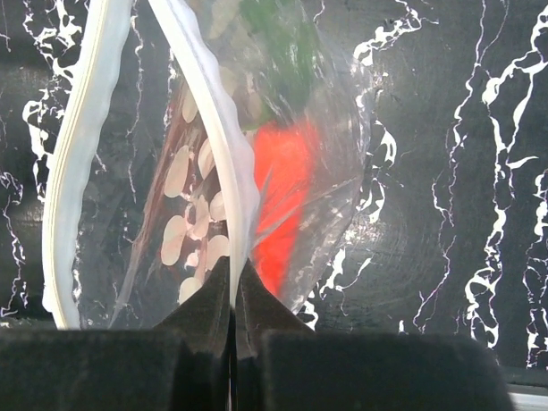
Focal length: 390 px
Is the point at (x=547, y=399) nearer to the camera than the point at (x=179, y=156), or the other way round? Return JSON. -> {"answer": "point at (x=179, y=156)"}
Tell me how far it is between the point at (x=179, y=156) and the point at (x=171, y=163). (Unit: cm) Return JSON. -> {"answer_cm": 1.0}
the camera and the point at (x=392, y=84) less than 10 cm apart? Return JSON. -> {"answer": false}
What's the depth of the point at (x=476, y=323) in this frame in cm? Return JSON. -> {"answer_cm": 36.9}
